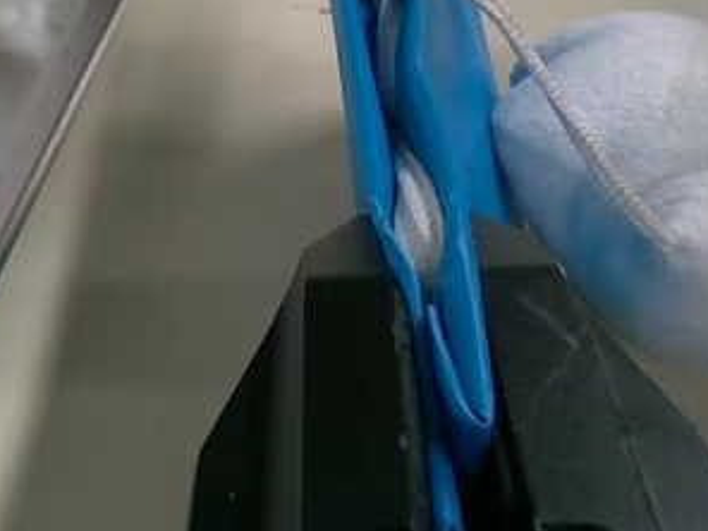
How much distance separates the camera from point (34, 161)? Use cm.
Roughly 21.3 centimeters.
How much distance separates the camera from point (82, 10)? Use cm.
Roughly 25.2 centimeters.
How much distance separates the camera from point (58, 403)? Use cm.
Roughly 17.3 centimeters.
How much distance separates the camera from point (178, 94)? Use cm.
Roughly 24.8 centimeters.
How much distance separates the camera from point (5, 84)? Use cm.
Roughly 25.8 centimeters.
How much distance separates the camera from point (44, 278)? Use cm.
Roughly 19.8 centimeters.
